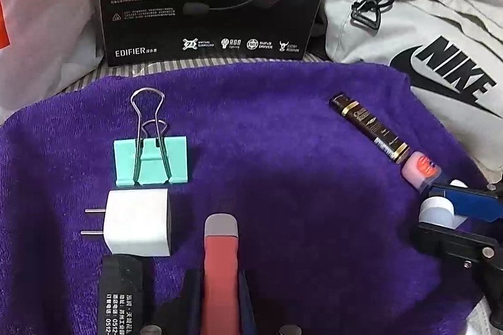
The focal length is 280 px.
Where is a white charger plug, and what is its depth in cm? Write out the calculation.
Pixel: (138, 223)
Opposite edges: (125, 189), (125, 254)
Span in pixels = 254 - 189 = 65 px
True span: about 3.0 cm
Distance = focal length * true span / span in pixels = 280 * 3.0 / 65 = 12.9 cm
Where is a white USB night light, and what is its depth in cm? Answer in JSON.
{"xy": [435, 209], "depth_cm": 12.5}
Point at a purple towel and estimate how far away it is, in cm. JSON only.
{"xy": [291, 186], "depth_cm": 16.9}
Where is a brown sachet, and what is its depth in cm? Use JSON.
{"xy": [369, 127], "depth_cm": 20.0}
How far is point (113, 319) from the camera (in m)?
0.107
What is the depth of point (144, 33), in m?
0.215
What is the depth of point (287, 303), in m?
0.130
